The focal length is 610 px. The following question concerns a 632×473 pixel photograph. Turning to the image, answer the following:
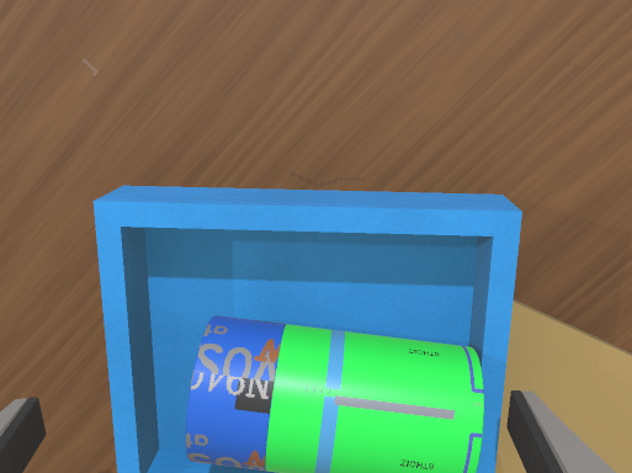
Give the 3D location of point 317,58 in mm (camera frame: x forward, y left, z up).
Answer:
(143, 0, 41)

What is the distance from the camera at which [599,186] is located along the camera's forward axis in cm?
14.6

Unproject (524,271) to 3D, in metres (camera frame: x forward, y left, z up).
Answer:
(0.153, -0.052, -0.009)

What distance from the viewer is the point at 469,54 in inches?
5.52

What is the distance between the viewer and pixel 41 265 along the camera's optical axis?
16.1cm

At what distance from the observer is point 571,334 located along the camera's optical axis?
154 mm

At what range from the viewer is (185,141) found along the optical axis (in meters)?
0.150

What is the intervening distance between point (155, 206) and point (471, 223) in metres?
0.068

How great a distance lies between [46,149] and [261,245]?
0.058m

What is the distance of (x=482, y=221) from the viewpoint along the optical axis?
0.424 feet

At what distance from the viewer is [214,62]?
0.144m

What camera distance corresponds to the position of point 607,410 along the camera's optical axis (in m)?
0.159

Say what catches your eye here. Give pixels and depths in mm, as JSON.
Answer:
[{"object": "battery", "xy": [336, 405], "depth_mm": 125}, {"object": "tray", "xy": [292, 288], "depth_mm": 152}]

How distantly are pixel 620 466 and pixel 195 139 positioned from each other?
141mm

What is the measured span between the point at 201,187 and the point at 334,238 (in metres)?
0.035
